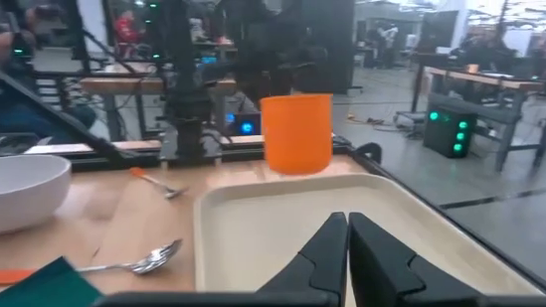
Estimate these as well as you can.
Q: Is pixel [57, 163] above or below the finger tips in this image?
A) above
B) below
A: A
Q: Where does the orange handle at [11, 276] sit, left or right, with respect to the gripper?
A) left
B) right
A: A
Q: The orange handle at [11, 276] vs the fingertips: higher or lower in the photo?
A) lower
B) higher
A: A
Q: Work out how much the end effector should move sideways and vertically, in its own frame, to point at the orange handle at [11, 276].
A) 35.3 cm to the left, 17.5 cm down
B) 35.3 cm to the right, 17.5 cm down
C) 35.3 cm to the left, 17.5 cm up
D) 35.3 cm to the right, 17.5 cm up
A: A
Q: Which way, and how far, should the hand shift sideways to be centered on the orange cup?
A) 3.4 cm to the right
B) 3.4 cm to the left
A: B
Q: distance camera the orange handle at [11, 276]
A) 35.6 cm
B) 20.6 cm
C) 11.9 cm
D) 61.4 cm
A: A
